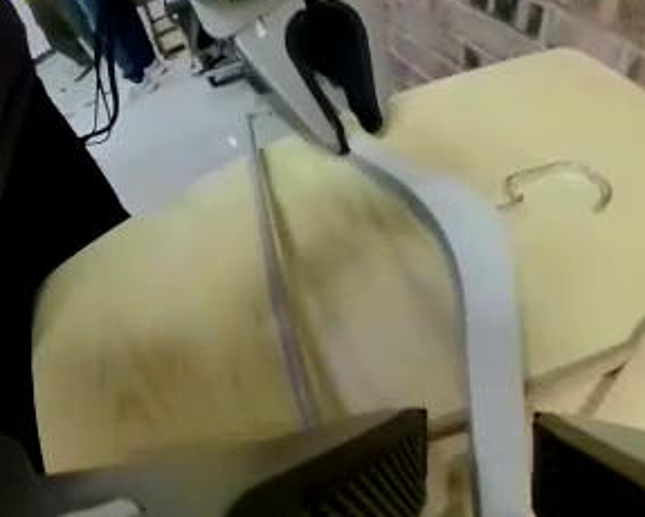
the camera and pixel <416, 432> less than 7 cm apart? Answer yes or no. No
Could you tell me how far apart pixel <416, 432> and pixel <592, 255> really are? [centimeters] Approx. 14.8 cm
I want to know how far pixel <621, 266> is from pixel <421, 201>. [centimeters] Approx. 12.7 cm
Compute the depth of pixel <331, 196> in camera coordinates. [centimeters] Approx. 23.1 cm
Which object has the greater depth, pixel <547, 149> or pixel <592, 255>? Pixel <547, 149>
